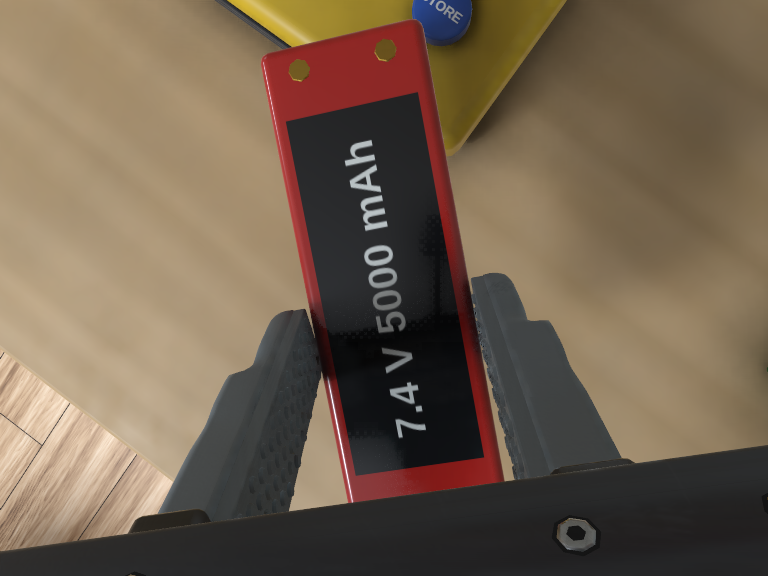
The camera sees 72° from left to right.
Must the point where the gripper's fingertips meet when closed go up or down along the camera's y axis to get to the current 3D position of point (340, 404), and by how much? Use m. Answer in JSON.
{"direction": "down", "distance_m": 0.023}

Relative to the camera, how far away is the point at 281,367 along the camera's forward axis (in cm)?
12.4

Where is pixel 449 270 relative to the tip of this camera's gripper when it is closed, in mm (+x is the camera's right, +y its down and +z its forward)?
(15, -15, -8)

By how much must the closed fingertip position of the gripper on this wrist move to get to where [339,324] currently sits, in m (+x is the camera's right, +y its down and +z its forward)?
(-0.015, 0.000, -0.003)

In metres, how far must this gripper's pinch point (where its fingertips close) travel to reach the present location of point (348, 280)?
0.018

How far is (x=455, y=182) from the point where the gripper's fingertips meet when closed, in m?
0.108

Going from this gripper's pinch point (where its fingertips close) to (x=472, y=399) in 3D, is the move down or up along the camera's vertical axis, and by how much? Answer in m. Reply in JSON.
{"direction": "down", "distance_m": 0.021}

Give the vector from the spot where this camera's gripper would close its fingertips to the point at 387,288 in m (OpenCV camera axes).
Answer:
(-0.002, -0.010, -0.005)

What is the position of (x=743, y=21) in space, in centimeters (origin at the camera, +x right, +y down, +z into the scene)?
(14.9, -11.1, 22.1)

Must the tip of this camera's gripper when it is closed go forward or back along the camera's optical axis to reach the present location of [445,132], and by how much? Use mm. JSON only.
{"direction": "forward", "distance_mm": 52}

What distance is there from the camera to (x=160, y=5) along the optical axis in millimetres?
247

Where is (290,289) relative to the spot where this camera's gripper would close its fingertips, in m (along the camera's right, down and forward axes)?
(-0.047, -0.009, 0.099)

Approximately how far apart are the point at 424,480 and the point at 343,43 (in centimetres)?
12.3

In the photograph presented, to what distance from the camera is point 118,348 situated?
263mm

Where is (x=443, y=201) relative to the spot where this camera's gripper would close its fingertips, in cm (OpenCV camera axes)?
(1.3, -3.3, -0.9)

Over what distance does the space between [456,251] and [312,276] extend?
4.1 centimetres

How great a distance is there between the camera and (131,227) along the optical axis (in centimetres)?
25.7

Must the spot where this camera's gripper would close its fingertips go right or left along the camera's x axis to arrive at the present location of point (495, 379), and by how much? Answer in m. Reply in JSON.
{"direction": "right", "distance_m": 0.020}

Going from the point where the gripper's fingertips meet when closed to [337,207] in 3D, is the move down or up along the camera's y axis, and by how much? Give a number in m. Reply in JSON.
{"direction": "up", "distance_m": 0.032}
